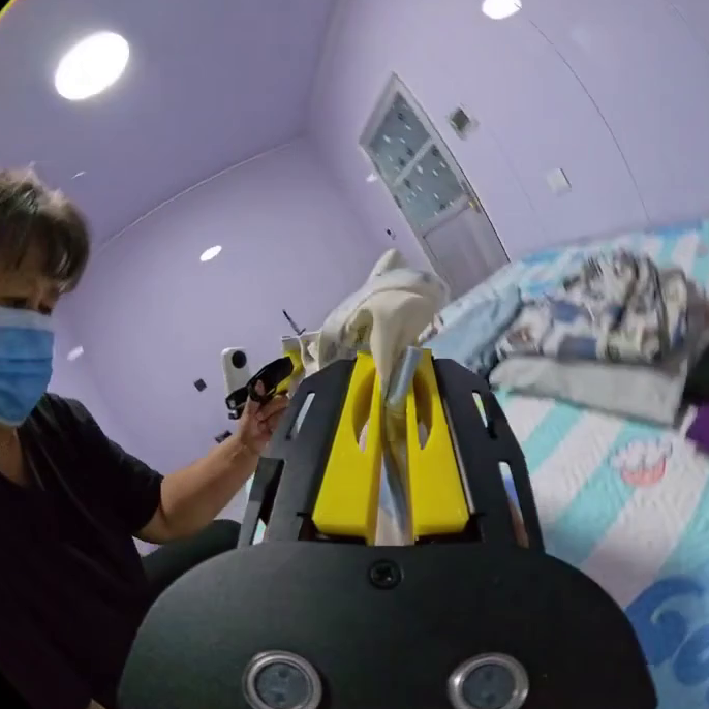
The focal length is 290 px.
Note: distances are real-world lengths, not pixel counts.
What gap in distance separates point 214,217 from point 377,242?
5.493ft

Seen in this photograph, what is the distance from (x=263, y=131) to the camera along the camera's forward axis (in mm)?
2290

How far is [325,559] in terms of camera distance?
0.05 m

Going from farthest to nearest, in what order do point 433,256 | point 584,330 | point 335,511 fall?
point 433,256, point 584,330, point 335,511

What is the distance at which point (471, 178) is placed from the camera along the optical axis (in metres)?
1.34

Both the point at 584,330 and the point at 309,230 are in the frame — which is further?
the point at 309,230

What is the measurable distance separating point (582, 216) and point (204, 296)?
9.638ft

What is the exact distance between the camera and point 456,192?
152.5 cm

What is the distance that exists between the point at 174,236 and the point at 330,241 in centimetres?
159.7

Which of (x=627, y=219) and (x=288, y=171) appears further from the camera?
(x=288, y=171)

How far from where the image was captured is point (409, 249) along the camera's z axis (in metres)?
2.39

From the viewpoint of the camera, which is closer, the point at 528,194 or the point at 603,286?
the point at 603,286

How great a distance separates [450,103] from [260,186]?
2.15 meters

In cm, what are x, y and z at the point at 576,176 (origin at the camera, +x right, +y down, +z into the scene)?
(87.2, -73.0, 81.9)

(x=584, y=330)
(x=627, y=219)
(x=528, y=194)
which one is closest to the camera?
(x=584, y=330)

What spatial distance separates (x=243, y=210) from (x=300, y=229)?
0.62 meters

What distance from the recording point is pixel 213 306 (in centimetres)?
261.9

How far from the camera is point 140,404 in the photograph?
2.48 meters

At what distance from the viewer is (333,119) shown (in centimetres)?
209.8

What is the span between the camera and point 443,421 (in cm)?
8.2

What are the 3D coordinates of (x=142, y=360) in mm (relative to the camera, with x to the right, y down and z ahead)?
(-2094, 59, 2472)

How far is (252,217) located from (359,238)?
3.629ft

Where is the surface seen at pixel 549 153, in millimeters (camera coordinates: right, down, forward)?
(786, -849, 861)
